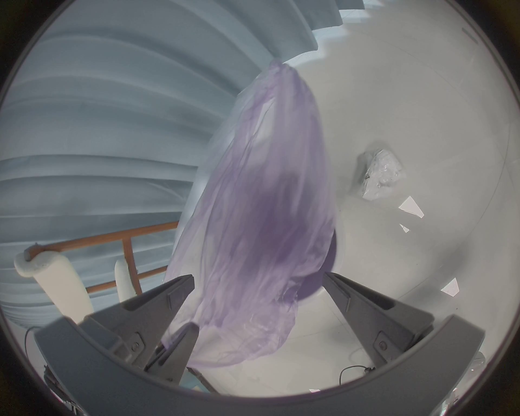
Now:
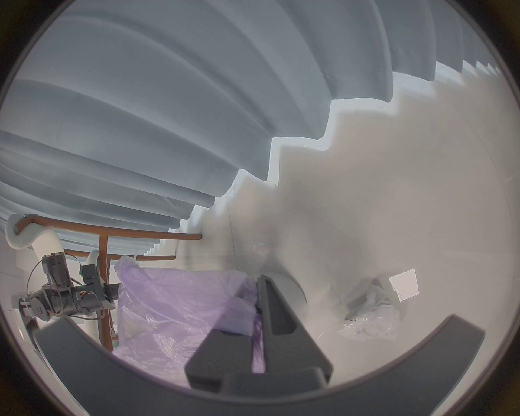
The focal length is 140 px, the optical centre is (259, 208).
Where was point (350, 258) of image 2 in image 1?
[339, 148]
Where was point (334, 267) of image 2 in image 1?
[333, 160]
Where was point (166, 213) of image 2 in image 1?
[176, 207]
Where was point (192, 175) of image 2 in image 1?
[196, 150]
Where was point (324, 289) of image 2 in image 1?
[336, 180]
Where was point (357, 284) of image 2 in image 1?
[355, 162]
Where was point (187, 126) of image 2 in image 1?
[195, 96]
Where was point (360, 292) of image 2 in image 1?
[361, 166]
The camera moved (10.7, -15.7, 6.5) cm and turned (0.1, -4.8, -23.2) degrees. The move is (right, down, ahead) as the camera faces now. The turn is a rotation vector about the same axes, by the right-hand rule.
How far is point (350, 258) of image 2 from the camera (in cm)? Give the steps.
Same point in image 1: (339, 148)
Lens distortion: too large to triangulate
Depth by eye ≈ 24.2 cm
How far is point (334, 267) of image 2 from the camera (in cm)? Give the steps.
Same point in image 1: (333, 160)
Lens distortion: too large to triangulate
Depth by eye ≈ 25.7 cm
